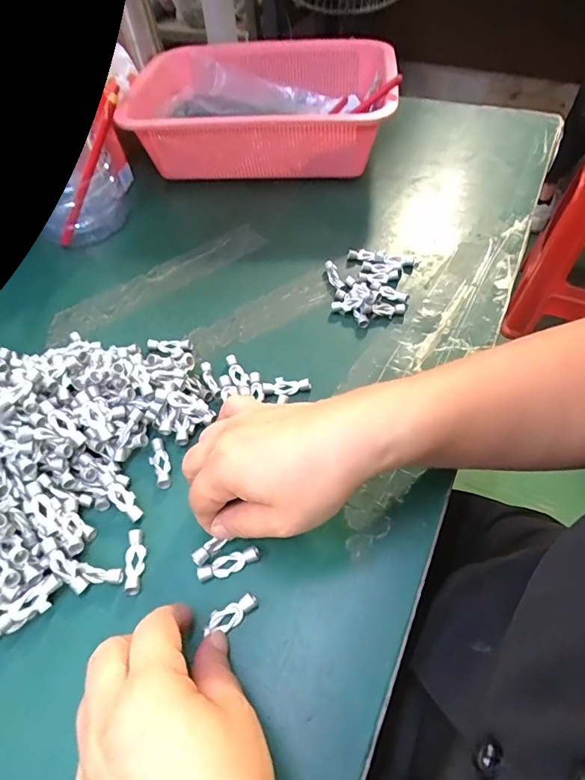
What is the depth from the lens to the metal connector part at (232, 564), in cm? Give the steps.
Opposite edges: (196, 576), (259, 555)
Actual size across the view ≈ 4.0 cm
Size in the image = √((259 − 196)² + (576 − 555)²) = 66 px
Focal length ≈ 460 px
Distance from the camera = focal length × actual size ÷ size in the image = 460 × 4.0 ÷ 66 = 27.9 cm
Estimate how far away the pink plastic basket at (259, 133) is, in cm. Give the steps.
Opposite edges: (115, 112), (397, 108)
Actual size across the view ≈ 33.9 cm
Size in the image = √((397 − 115)² + (112 − 108)²) = 282 px
Distance from the camera = focal length × actual size ÷ size in the image = 460 × 33.9 ÷ 282 = 55.3 cm
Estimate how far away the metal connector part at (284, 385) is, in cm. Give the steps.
Opposite edges: (262, 386), (311, 387)
Actual size across the view ≈ 3.8 cm
Size in the image = √((311 − 262)² + (387 − 386)²) = 49 px
Distance from the camera = focal length × actual size ÷ size in the image = 460 × 3.8 ÷ 49 = 35.7 cm
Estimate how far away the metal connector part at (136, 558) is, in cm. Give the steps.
Opposite edges: (138, 528), (131, 596)
Actual size across the view ≈ 4.1 cm
Size in the image = √((138 − 131)² + (596 − 528)²) = 68 px
Distance from the camera = focal length × actual size ÷ size in the image = 460 × 4.1 ÷ 68 = 27.7 cm
